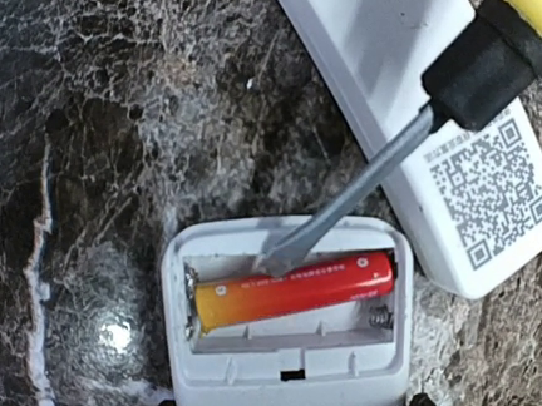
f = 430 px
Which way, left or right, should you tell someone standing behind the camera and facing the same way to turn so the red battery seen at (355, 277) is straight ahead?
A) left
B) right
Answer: B
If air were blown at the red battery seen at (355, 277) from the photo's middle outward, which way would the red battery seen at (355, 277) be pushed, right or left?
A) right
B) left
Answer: A
